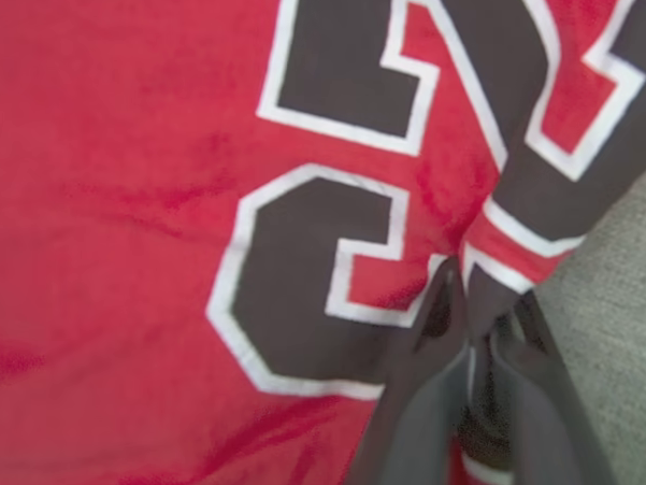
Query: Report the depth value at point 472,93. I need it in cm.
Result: ~8.5 cm
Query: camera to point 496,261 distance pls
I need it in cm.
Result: ~7.8 cm
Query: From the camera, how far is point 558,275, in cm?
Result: ~8.5 cm
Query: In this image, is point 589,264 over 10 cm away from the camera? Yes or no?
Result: no
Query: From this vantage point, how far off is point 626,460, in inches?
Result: ~3.3 in
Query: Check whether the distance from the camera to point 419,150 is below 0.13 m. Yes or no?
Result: yes
